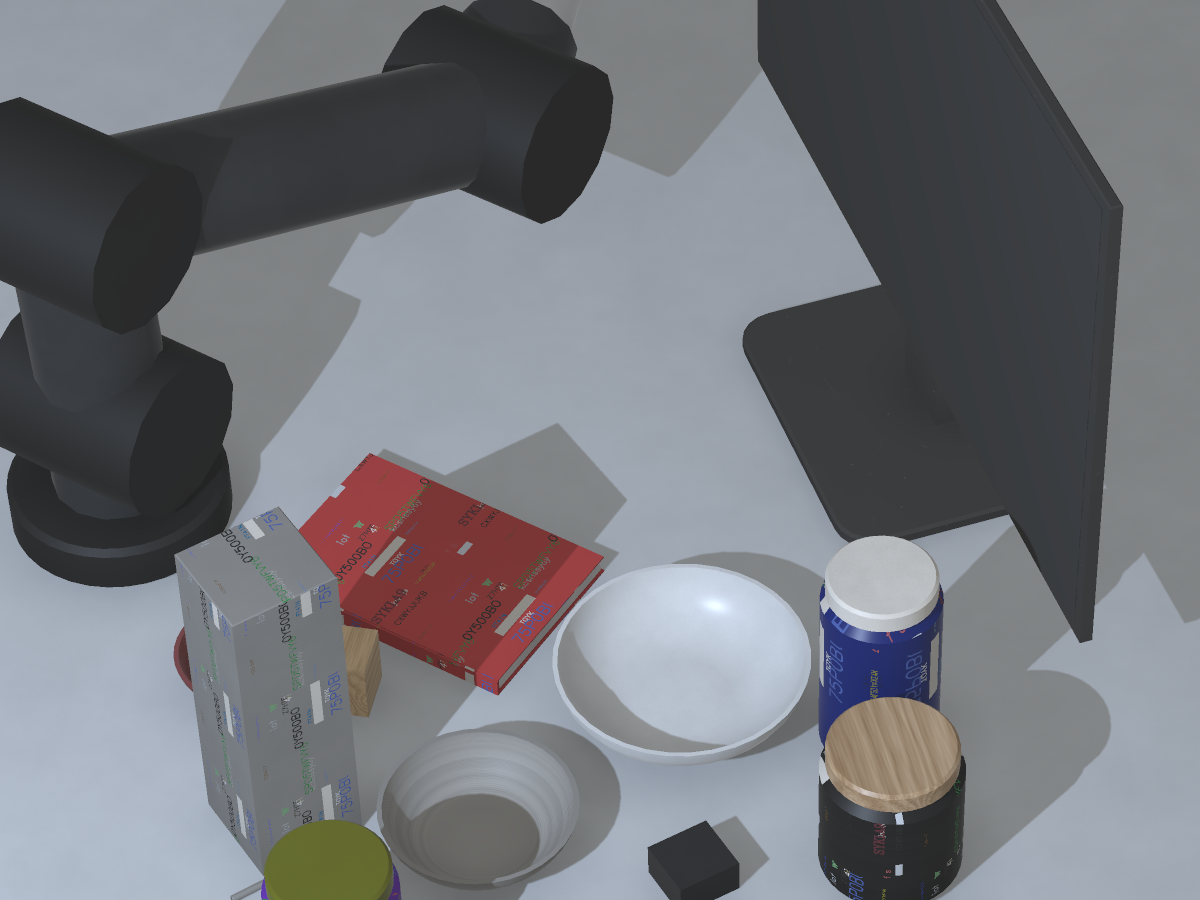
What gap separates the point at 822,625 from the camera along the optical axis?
8.855 feet

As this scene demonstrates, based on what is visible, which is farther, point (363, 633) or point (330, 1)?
point (330, 1)

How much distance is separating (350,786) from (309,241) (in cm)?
52.4

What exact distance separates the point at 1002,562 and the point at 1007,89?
390 millimetres

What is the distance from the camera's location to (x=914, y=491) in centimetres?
291.3

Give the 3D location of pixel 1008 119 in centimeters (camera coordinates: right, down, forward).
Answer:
(23.3, -18.9, 261.8)

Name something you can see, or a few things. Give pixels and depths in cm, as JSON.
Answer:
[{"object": "monitor", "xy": [962, 291], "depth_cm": 278.8}, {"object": "block", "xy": [694, 865], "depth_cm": 268.7}]

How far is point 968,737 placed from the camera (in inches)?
109.47

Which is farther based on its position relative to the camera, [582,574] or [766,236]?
[766,236]

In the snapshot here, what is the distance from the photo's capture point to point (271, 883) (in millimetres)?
2559

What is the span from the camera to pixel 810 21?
2966mm

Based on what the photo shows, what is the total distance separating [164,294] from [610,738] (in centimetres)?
37.8

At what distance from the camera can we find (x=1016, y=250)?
2.66 metres

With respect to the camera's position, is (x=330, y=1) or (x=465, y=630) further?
(x=330, y=1)

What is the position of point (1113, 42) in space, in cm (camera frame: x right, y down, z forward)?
(36.2, -28.7, 323.0)

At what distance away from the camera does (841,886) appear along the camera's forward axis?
8.815 ft

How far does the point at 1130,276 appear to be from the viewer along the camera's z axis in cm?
306.1

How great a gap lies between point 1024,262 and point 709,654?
342mm
